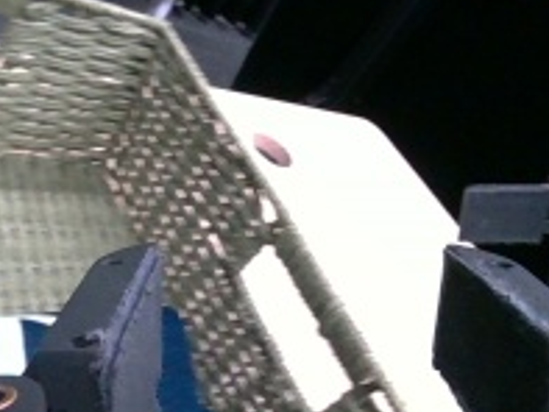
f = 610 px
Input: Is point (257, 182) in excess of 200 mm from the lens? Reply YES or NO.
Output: YES.
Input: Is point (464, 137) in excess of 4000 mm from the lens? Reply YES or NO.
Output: NO.
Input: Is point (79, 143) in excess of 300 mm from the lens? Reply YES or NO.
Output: YES.
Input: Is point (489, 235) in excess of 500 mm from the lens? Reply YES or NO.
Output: NO.
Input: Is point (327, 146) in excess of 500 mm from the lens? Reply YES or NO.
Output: YES.
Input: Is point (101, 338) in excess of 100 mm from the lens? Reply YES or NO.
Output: NO.
